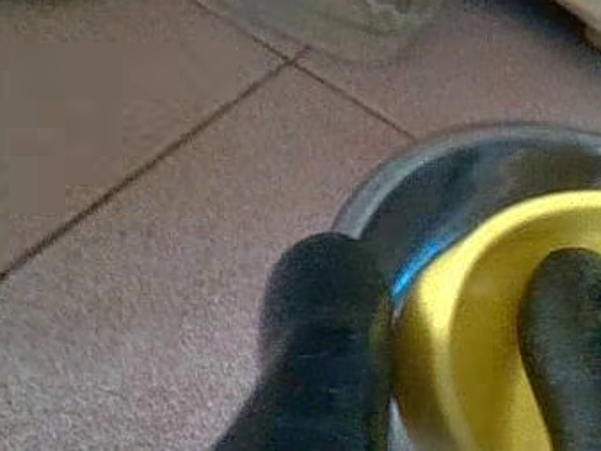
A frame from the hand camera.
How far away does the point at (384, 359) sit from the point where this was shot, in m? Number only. 0.078
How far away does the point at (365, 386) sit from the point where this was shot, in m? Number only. 0.069
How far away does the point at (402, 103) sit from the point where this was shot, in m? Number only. 0.233
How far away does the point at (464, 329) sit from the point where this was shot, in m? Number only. 0.093
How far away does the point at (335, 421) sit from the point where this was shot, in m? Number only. 0.064
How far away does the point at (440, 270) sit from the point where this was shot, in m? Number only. 0.090
